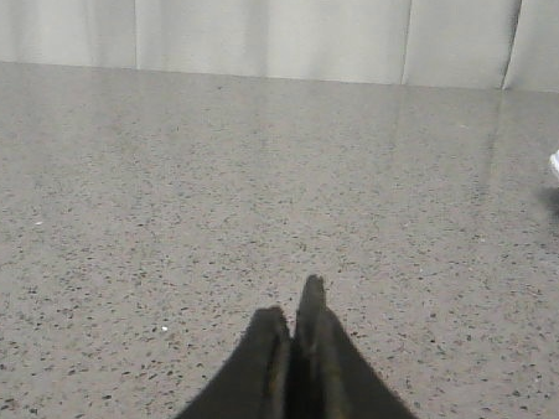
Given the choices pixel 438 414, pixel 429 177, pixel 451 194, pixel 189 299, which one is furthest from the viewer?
pixel 429 177

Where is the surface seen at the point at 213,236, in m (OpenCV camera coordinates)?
(-0.037, 0.015, 0.344)

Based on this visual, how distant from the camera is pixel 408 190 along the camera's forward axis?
0.415 metres

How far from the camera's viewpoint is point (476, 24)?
68.4cm

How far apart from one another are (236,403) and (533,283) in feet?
0.857

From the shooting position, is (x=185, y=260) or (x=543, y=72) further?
(x=543, y=72)

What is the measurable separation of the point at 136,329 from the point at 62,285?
0.178ft

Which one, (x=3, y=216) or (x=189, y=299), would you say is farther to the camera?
(x=3, y=216)

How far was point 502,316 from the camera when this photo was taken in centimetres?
27.7

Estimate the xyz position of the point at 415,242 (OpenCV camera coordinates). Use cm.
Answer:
(7.8, 1.9, 34.3)

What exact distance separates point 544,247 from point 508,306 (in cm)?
7.5

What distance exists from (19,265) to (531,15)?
1.953 feet

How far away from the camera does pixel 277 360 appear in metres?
0.103

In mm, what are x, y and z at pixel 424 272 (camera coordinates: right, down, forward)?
(75, 32, 312)

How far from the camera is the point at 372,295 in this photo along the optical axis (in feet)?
0.951

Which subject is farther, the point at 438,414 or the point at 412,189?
the point at 412,189

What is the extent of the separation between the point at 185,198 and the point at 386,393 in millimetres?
314

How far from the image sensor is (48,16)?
72.2 cm

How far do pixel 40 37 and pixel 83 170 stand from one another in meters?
0.376

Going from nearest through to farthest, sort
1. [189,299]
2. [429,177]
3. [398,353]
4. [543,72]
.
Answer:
[398,353], [189,299], [429,177], [543,72]

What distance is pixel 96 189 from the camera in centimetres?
40.2

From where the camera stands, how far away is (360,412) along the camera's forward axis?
8.1 cm

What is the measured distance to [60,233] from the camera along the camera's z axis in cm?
34.3
